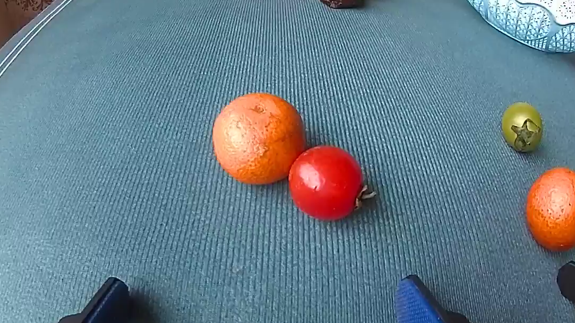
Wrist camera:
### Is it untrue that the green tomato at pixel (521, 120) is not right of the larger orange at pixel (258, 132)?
Yes

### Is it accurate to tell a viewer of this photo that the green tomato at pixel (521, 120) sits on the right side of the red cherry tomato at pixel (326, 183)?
Yes

